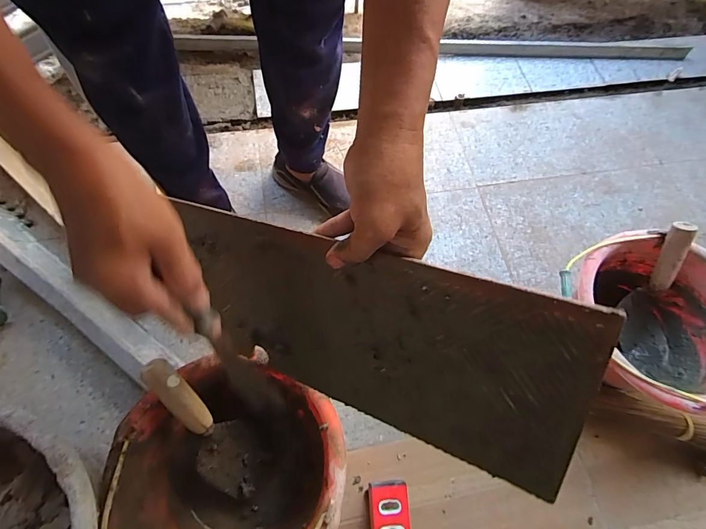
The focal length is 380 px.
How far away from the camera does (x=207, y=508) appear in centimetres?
56.4

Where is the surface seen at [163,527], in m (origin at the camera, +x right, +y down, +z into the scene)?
(-0.246, 0.342, 0.488)

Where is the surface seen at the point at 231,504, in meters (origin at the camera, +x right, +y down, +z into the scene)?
(-0.188, 0.372, 0.581)

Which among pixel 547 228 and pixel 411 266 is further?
pixel 547 228

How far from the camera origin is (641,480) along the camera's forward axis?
2.156 ft

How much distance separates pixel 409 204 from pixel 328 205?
0.537m

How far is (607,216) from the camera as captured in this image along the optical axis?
87.4 cm

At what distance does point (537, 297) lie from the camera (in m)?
0.258

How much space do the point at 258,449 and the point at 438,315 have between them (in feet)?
1.370

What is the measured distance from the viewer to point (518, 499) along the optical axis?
0.641 m

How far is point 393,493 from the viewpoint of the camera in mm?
585

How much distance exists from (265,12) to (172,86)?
0.543 ft

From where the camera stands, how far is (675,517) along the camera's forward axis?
0.633 meters

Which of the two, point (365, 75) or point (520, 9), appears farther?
point (520, 9)

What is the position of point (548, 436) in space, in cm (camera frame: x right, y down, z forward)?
(14.7, 13.0, 28.4)

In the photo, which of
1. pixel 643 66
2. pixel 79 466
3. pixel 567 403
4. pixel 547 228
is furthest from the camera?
pixel 643 66

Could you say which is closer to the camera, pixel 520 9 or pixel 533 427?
pixel 533 427

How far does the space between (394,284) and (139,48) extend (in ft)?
1.381

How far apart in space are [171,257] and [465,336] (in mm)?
230

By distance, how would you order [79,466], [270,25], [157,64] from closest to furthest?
1. [79,466]
2. [157,64]
3. [270,25]

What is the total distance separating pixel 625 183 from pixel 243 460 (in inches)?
40.71

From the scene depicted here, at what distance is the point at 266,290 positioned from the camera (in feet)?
1.337

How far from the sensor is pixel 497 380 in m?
0.292
